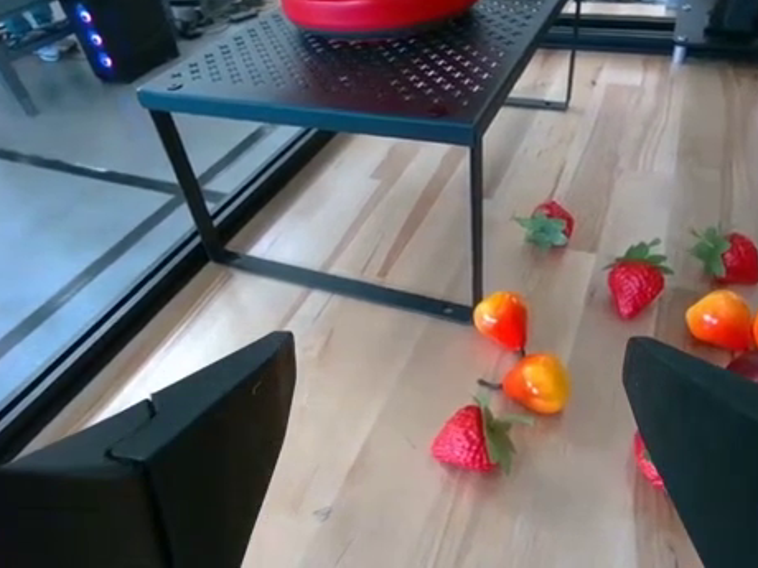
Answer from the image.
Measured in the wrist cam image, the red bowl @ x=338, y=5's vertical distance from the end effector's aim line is 0.100 m up.
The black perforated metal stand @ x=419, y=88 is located 0.215 m from the end effector's fingertips.
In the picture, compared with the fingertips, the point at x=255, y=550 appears lower.
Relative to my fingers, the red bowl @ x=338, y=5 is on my left.
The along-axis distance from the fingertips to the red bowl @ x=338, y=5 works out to 0.262 m.
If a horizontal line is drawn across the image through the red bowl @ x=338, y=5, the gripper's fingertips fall below it.
